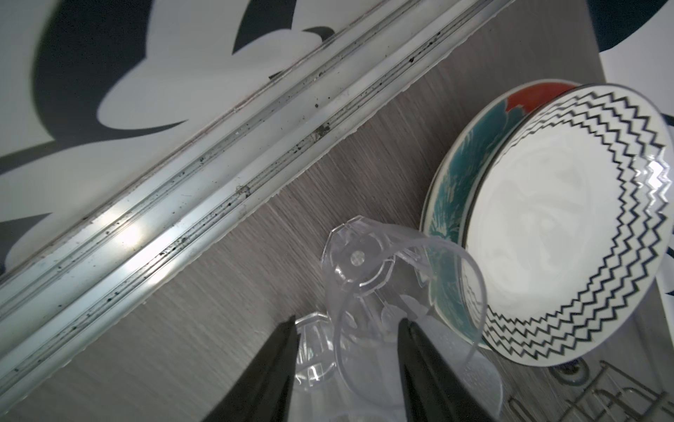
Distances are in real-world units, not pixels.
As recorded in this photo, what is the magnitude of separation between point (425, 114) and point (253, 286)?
188mm

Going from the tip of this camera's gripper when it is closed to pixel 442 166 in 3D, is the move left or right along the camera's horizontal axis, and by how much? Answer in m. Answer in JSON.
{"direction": "right", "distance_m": 0.072}

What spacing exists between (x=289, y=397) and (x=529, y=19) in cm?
31.4

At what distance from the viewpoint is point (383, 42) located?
211 millimetres

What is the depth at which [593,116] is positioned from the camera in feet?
0.582

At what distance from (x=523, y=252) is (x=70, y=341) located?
0.361 meters

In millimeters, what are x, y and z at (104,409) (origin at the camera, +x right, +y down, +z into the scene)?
(-164, 133, 162)

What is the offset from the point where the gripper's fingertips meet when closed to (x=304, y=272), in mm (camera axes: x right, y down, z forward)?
(-31, 1, 92)

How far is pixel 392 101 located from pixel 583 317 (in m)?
0.251

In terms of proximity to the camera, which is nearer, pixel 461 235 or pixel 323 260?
pixel 461 235

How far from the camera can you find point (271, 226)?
176 mm

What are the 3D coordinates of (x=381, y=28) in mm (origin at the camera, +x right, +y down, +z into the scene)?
(34, -147, 211)

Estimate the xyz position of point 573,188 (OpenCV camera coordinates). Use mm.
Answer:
(206, -12, 211)

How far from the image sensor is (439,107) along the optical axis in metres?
0.199

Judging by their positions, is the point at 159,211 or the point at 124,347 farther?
the point at 159,211

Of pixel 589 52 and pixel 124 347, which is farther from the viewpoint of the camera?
pixel 589 52

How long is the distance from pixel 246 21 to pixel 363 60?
4.68 inches

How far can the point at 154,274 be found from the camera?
173 mm

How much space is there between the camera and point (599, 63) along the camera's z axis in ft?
0.787

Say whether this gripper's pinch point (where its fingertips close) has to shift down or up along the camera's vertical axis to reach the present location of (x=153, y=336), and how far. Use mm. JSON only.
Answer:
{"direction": "down", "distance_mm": 37}

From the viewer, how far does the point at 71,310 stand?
168mm

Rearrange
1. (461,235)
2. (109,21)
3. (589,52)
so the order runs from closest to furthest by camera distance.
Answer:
(109,21), (461,235), (589,52)

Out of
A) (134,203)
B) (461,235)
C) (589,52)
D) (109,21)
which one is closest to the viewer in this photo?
(109,21)

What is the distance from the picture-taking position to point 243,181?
184 mm

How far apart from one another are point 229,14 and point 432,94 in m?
0.154

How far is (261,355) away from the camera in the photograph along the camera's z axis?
0.251 ft

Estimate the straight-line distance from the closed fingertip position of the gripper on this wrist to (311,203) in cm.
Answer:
10.3
